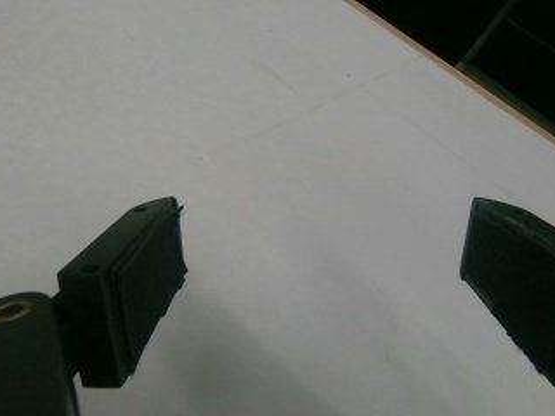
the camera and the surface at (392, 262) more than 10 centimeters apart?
Yep
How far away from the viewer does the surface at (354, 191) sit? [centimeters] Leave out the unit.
20
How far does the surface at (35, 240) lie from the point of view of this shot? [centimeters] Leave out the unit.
12
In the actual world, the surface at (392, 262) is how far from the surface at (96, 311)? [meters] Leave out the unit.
0.14
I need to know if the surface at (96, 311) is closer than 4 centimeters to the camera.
Nope
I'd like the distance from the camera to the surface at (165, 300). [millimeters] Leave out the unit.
88
